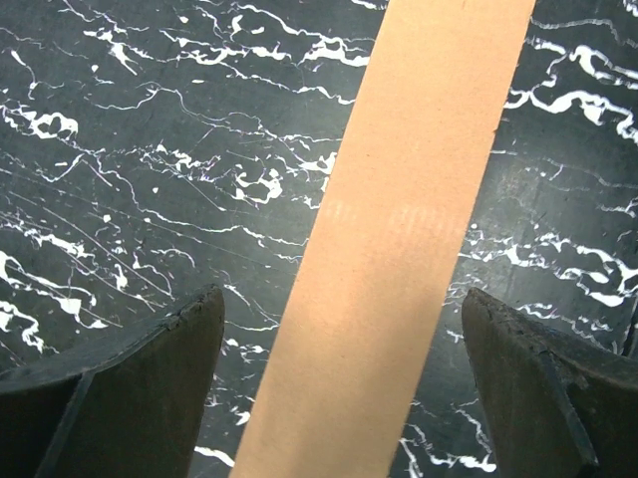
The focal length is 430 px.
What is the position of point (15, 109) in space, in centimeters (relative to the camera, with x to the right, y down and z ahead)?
(-27.0, -11.6, 40.1)

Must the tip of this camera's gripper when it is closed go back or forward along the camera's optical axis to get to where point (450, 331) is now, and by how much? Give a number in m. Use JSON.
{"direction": "forward", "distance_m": 0.197}

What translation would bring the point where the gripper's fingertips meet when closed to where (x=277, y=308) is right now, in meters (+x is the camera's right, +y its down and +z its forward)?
(-0.042, 0.038, 0.213)

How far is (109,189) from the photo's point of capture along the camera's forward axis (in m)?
0.39

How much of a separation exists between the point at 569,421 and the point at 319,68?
0.35 metres

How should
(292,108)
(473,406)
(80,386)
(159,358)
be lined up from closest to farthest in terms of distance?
(80,386) < (159,358) < (473,406) < (292,108)

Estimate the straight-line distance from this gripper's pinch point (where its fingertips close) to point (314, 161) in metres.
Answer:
0.24

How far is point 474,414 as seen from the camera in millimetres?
338

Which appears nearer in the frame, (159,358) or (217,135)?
(159,358)

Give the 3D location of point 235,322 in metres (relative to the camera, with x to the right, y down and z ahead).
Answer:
(-0.068, 0.069, 0.364)

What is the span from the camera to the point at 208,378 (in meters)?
0.13

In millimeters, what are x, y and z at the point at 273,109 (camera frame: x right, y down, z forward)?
(-38, -112, 377)

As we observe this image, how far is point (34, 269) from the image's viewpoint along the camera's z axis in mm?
386

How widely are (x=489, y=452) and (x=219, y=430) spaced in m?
0.22

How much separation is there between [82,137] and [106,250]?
0.10 metres

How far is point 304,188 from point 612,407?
12.55 inches

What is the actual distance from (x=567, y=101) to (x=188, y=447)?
0.38 meters

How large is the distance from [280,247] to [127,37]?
0.773 feet

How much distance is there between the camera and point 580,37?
1.163 feet

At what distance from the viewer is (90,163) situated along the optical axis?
1.277 feet

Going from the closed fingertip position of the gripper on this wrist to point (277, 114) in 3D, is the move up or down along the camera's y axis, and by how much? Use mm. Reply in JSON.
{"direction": "up", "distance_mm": 127}

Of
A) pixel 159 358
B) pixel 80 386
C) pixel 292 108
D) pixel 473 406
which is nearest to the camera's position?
pixel 80 386

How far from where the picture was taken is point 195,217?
375mm

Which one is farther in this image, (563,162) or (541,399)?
(563,162)

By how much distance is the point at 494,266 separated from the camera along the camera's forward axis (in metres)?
0.35

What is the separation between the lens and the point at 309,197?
1.204ft

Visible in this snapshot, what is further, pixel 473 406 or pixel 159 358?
pixel 473 406
